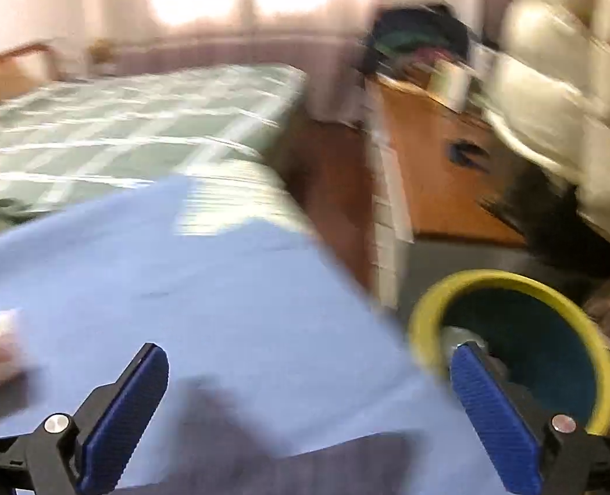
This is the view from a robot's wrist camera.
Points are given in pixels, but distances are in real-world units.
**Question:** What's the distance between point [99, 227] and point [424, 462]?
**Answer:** 0.348m

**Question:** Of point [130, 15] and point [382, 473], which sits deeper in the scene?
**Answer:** Point [130, 15]

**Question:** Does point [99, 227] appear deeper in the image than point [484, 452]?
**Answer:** Yes

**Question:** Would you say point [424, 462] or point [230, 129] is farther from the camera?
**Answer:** Point [230, 129]

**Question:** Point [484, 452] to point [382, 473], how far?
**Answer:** 0.067m

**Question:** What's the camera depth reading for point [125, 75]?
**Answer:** 2.786m

